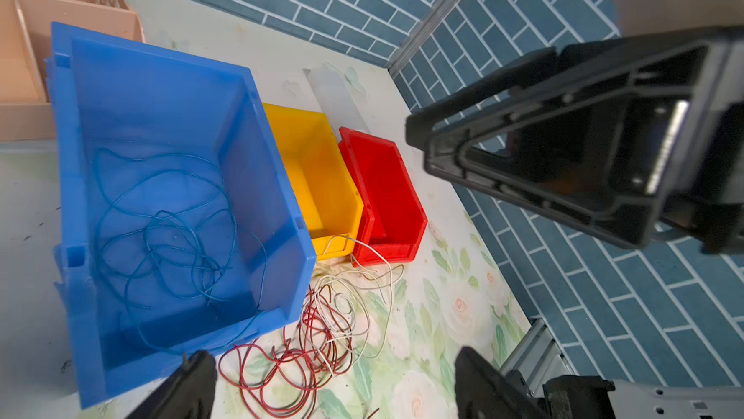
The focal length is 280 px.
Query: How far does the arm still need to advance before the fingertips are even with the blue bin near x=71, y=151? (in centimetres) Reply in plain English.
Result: To be level with the blue bin near x=71, y=151, the gripper must still advance 10.1 centimetres.
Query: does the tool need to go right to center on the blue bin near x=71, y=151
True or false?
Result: False.
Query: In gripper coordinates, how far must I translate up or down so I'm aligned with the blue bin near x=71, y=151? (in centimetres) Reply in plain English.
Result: The TCP, moving up or down in the gripper's own frame to center on the blue bin near x=71, y=151, needs to go 3.3 centimetres up.
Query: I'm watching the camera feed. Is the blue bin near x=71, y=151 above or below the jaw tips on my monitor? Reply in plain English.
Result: In the camera image, the blue bin near x=71, y=151 is above the jaw tips.
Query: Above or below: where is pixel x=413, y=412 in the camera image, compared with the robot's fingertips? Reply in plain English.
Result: Pixel x=413, y=412 appears below the robot's fingertips in the camera image.
